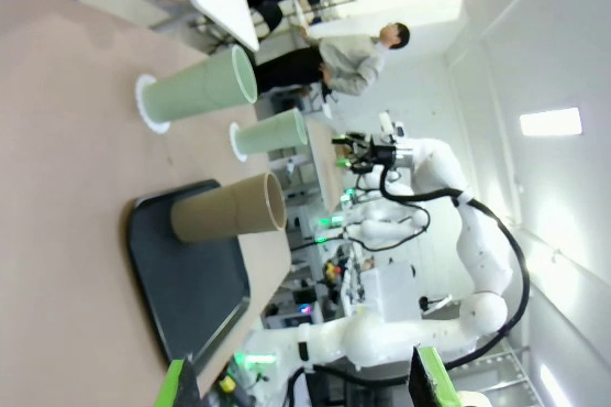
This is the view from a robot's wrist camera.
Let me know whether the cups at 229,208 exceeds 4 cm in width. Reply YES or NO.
YES
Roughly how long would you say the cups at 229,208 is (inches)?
6.8 in
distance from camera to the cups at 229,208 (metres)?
0.556 m
